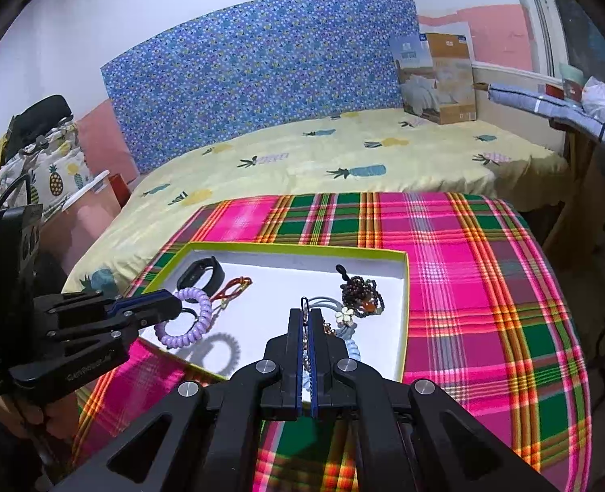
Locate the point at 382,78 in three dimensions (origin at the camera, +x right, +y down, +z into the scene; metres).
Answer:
(0.489, -1.028, 1.209)

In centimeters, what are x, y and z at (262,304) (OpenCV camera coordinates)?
(-4.1, 6.0, 24.8)

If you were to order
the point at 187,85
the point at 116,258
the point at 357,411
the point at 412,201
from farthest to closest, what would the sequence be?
the point at 187,85 → the point at 116,258 → the point at 412,201 → the point at 357,411

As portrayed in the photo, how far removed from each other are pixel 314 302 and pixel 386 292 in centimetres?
7.0

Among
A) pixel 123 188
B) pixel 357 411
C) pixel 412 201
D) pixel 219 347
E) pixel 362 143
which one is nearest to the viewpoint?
pixel 357 411

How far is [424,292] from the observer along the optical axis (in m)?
0.219

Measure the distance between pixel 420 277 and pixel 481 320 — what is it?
0.264 feet

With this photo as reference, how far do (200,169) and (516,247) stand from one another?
3.665ft

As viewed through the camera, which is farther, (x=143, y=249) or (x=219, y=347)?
(x=143, y=249)

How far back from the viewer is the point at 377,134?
958mm

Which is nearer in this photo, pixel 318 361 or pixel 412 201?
pixel 318 361

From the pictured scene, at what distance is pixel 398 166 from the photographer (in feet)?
2.108

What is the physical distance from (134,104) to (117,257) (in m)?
1.110

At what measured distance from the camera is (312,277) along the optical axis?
0.265 metres

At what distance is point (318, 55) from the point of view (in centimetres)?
109.6

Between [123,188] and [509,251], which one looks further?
[123,188]

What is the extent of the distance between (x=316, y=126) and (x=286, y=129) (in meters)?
0.158

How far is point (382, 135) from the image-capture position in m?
0.931

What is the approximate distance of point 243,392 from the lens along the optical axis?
65 millimetres

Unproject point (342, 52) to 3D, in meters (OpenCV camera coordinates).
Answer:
(0.226, -1.113, 1.094)

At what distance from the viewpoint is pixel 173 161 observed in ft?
4.084

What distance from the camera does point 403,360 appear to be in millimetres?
143

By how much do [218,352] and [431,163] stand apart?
2.326ft
